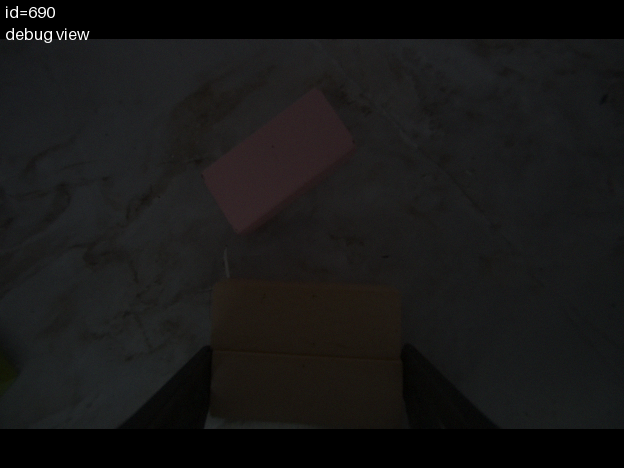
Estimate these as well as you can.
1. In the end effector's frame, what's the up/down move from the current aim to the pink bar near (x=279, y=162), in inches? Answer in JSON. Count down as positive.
{"down_in": -2.8}
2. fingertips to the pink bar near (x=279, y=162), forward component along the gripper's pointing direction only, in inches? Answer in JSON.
{"answer_in": 1.2}
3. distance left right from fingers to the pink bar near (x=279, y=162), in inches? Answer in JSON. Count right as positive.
{"right_in": -0.4}
